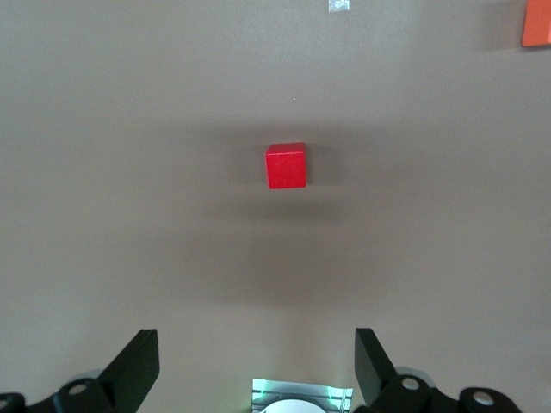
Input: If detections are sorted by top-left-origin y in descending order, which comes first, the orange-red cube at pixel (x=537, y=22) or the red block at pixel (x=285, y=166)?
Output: the red block
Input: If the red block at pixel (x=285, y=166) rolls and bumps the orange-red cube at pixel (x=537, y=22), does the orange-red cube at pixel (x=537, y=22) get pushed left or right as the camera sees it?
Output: right
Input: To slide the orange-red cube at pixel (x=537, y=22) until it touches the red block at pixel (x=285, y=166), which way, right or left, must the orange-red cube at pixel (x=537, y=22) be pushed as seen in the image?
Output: left
